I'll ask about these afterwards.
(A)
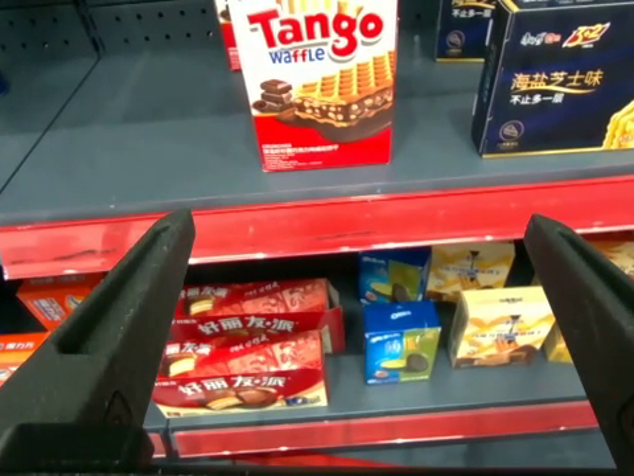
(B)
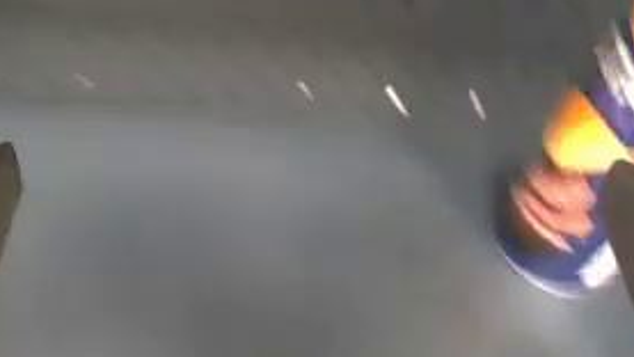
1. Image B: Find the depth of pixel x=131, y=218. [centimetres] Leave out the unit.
35.2
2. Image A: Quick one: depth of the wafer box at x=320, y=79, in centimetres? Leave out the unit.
25.6
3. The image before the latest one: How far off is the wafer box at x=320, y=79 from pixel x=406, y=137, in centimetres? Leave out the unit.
9.7
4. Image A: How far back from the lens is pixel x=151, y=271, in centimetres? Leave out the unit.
9.5
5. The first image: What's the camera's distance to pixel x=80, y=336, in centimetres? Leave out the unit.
8.0
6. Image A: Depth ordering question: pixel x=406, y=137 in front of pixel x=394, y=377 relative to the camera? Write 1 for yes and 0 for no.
1
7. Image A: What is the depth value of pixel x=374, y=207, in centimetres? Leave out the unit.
28.5
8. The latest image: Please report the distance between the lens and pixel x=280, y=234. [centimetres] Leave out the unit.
36.9
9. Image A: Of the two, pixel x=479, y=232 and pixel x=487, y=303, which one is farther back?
pixel x=487, y=303
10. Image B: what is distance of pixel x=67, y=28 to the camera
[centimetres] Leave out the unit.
35.5
